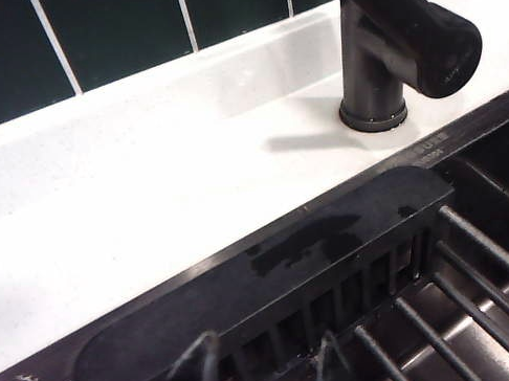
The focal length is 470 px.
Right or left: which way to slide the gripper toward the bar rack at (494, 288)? right
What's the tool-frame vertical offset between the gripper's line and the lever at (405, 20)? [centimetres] up 3.1 cm
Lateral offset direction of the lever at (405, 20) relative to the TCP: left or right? right
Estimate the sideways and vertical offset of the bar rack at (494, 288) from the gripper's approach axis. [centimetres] right 10.9 cm and down 11.3 cm
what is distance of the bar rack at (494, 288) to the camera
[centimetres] ~26.9 cm
